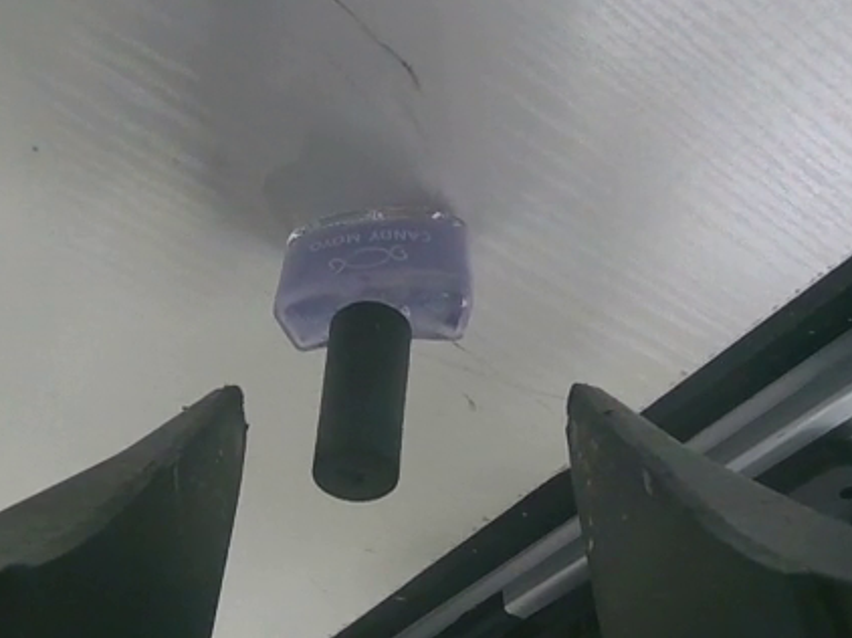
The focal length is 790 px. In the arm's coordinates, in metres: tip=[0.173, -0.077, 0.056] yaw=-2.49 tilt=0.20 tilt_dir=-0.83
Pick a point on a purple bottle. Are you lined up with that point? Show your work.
Purple bottle: pixel (394, 257)
Spot straight below the gripper: (404, 402)
Error right in the image ~ -0.002 m
Error up in the image ~ 0.015 m
Image right, in the arm's axes = (cos(yaw), sin(yaw)) = (cos(-2.49), sin(-2.49)) = (-0.795, -0.606)
Image up, in the arm's axes = (-sin(yaw), cos(yaw)) = (0.606, -0.795)
Move = error right * image right + error up * image up = -0.002 * (-0.795, -0.606) + 0.015 * (0.606, -0.795) = (0.011, -0.011) m
New position = tip + move = (0.173, -0.077) + (0.011, -0.011) = (0.184, -0.088) m
Length of the move = sqrt(0.011**2 + (-0.011)**2) = 0.016 m
Lined up (within 0.02 m)? 0.016 < 0.02, so yes
